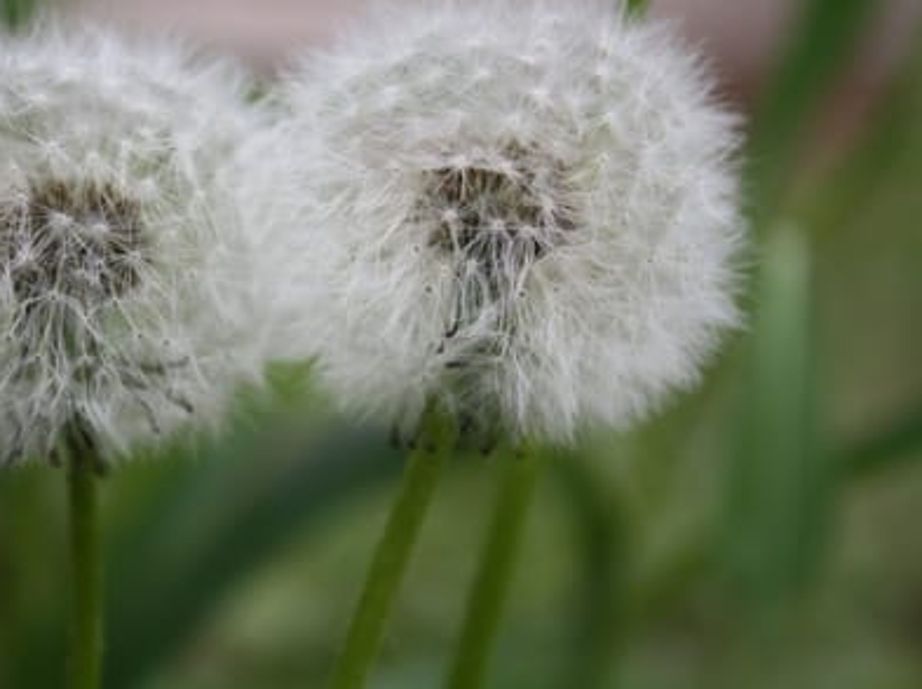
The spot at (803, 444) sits 372 millimetres from the camera.
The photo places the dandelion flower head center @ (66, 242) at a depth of 258 millimetres.
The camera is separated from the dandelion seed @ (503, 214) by 255 millimetres.
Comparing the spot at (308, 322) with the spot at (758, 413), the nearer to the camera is the spot at (308, 322).
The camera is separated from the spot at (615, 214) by 255 millimetres.
